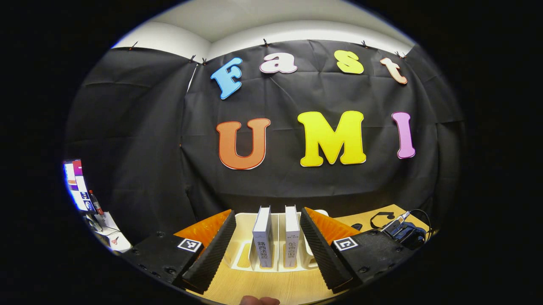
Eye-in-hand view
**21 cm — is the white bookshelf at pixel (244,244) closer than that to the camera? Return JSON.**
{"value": false}

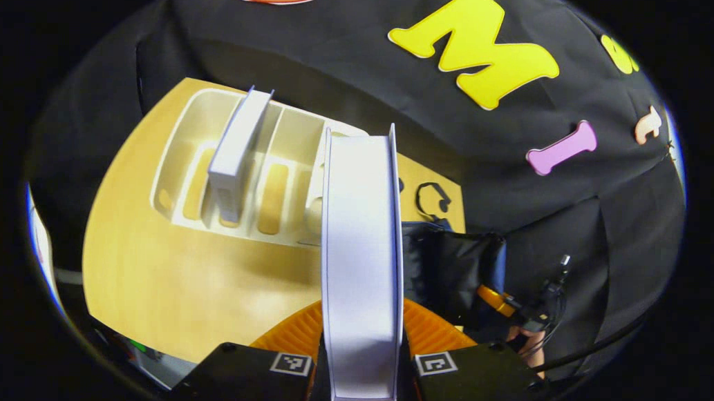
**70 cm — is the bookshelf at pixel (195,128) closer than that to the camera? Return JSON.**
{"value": true}

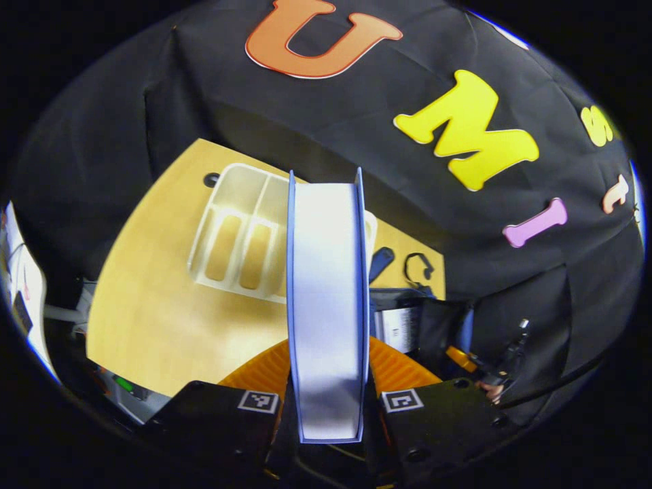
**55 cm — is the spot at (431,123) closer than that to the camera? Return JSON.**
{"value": true}

